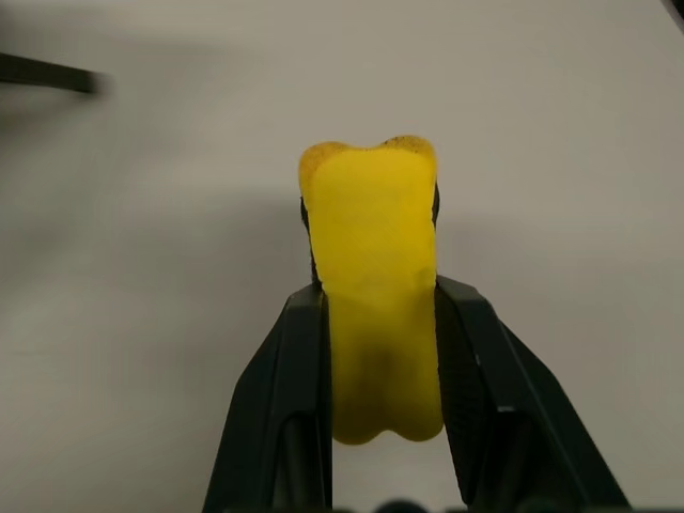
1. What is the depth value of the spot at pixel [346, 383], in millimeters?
Its depth is about 90 mm.
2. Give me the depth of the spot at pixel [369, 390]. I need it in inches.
About 3.5 in from the camera.
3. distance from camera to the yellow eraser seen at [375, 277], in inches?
Depth: 3.6 in.
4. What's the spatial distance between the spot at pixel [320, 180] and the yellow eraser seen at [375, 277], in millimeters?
Roughly 25 mm.
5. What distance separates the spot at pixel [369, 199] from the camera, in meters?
Maybe 0.093 m.
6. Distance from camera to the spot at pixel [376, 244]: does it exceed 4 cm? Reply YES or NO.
YES
